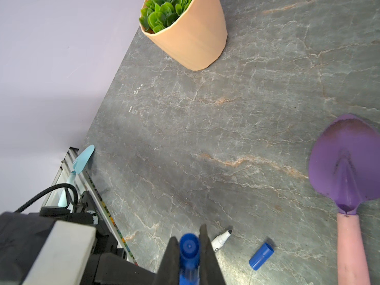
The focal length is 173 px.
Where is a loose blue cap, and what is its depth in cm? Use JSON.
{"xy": [261, 256], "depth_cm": 22.1}
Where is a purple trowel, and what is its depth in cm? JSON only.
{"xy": [352, 164], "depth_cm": 18.2}
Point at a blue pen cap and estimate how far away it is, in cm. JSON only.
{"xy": [188, 255], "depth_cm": 8.2}
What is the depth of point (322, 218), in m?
0.21
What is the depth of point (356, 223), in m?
0.17
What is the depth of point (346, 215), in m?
0.17
